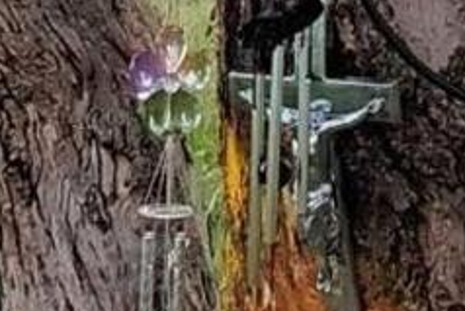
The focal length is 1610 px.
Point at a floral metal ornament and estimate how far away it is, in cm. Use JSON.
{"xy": [165, 81], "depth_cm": 113.9}
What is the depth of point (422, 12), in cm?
95.7
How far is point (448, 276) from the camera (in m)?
0.966
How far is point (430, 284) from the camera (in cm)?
96.9
